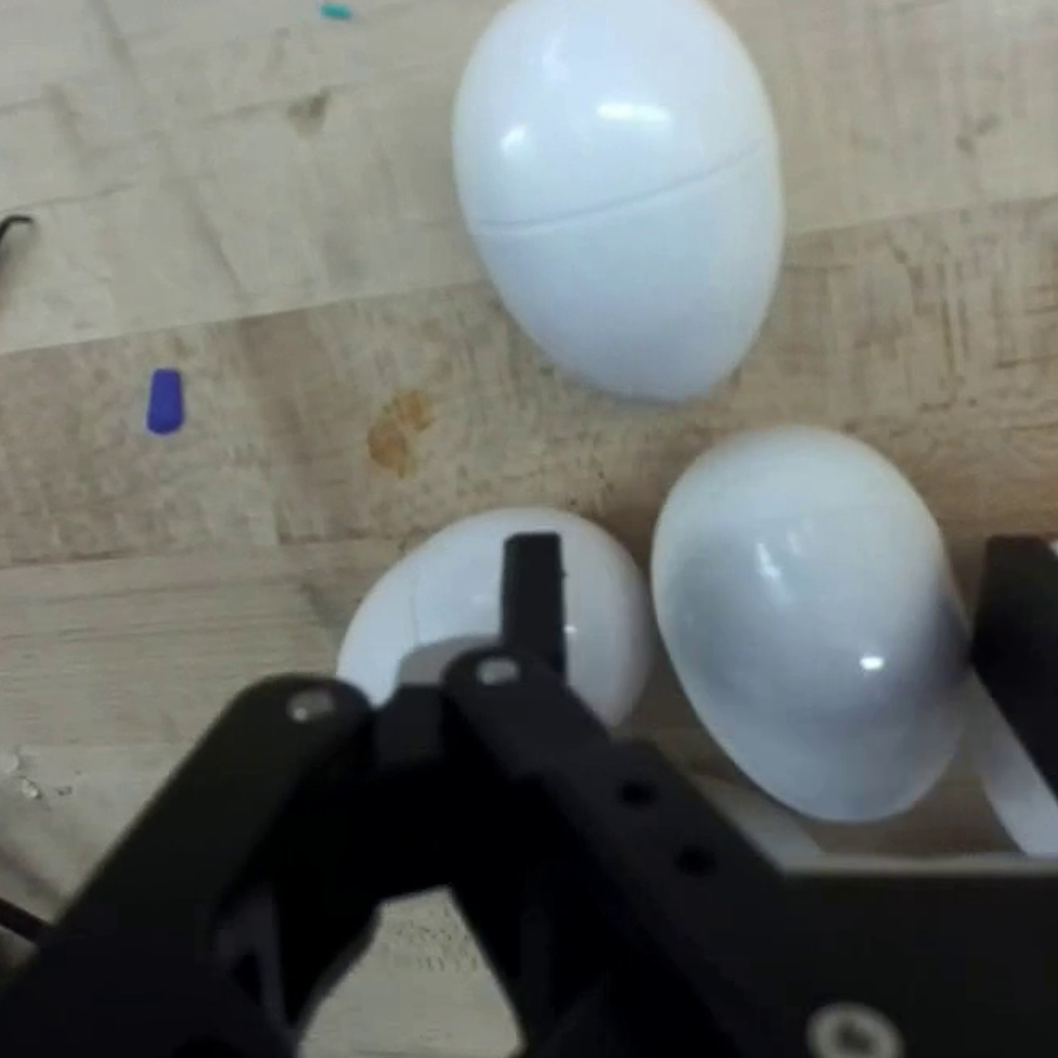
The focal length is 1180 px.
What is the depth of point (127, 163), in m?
0.21
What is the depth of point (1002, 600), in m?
0.16
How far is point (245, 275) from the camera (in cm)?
21.5
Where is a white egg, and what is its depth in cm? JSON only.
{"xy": [615, 127], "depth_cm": 15.3}
